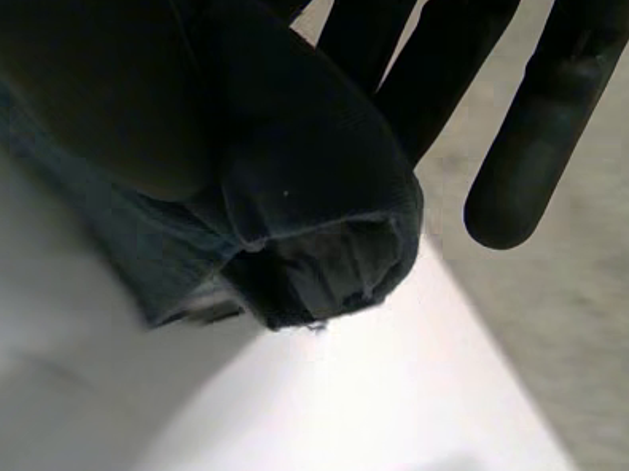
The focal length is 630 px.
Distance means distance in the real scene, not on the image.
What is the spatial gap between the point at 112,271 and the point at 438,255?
445 millimetres

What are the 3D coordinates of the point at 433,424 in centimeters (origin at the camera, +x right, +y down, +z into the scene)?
(9.8, 15.5, 51.7)

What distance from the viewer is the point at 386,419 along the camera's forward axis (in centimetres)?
47.1

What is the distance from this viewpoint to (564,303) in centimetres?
67.1

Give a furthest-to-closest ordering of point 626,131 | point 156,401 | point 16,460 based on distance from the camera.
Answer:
point 626,131, point 156,401, point 16,460

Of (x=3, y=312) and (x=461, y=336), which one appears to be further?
(x=461, y=336)

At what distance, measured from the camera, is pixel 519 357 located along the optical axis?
2.312 feet

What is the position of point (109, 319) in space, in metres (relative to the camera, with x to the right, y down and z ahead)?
(-0.110, 0.045, 0.336)

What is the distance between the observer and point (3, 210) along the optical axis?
32.5cm

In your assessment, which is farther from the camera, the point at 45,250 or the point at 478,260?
the point at 478,260

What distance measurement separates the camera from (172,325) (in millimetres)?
366

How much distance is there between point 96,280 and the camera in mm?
344

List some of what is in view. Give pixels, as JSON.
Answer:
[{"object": "cloth", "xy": [285, 171]}]

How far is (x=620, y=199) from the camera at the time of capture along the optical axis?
0.625m

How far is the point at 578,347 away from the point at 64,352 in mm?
549

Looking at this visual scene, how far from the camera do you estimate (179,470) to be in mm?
319

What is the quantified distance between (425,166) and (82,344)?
0.489m

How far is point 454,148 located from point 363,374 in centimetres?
32.1
